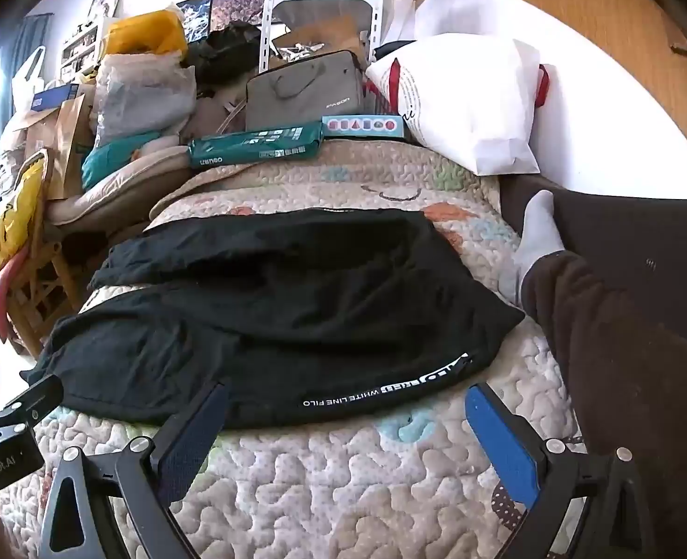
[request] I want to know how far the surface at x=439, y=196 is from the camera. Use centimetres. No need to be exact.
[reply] approximately 52 centimetres
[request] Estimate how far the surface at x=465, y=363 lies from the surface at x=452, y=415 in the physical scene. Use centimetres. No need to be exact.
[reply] approximately 4 centimetres
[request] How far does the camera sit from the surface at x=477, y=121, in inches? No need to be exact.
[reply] approximately 18 inches
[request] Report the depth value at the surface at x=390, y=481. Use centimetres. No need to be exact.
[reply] approximately 14 centimetres
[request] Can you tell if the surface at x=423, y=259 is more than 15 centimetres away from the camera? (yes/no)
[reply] yes
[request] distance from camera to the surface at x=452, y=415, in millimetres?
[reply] approximately 180 millimetres
